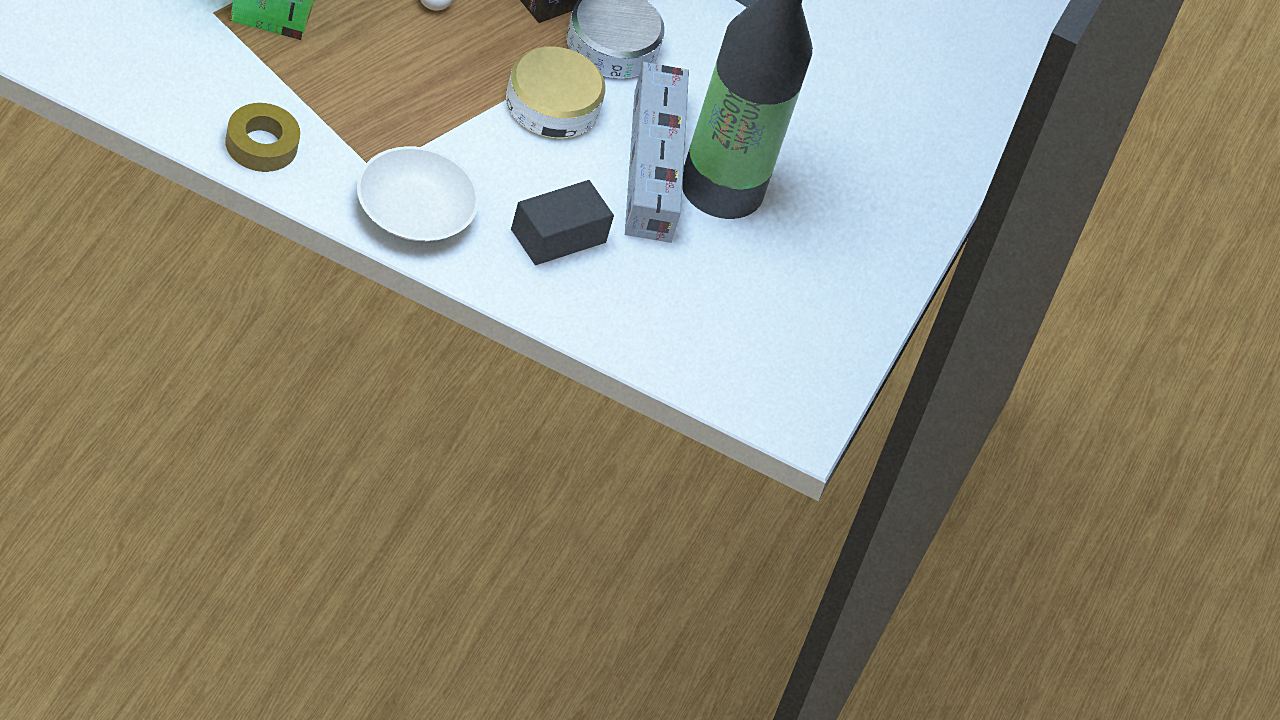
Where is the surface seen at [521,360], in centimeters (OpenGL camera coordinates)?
(-13.6, -0.1, -440.6)

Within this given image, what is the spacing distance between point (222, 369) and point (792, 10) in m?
1.302

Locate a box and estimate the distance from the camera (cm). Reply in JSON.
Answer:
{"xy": [562, 222], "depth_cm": 327.1}

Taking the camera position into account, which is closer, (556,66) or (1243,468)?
(556,66)

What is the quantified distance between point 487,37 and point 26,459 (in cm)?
99.4

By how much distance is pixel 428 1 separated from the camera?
343.0 cm

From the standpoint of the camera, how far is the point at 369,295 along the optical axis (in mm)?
4421

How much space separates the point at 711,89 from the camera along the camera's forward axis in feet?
10.757

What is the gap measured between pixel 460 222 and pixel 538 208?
0.068 meters

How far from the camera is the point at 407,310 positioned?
14.497ft

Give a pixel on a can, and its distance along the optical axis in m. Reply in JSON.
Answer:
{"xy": [616, 34], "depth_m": 3.427}

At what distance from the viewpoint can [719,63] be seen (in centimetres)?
325.5

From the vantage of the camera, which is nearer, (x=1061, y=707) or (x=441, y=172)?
(x=441, y=172)

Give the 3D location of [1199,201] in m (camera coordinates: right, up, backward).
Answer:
(0.697, 0.198, -4.781)

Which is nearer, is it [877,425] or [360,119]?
[360,119]

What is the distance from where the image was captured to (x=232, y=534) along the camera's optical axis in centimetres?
417.3

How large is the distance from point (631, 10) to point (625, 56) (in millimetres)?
55

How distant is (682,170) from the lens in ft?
10.930

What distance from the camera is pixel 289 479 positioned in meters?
4.235
